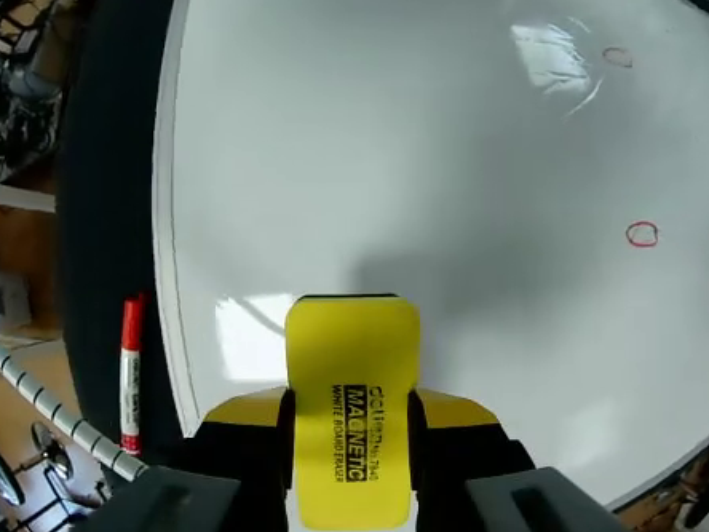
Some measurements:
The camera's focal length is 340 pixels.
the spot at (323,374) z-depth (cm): 10.8
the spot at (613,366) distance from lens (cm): 19.2
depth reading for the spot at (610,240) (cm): 19.0
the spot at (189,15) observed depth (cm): 19.7
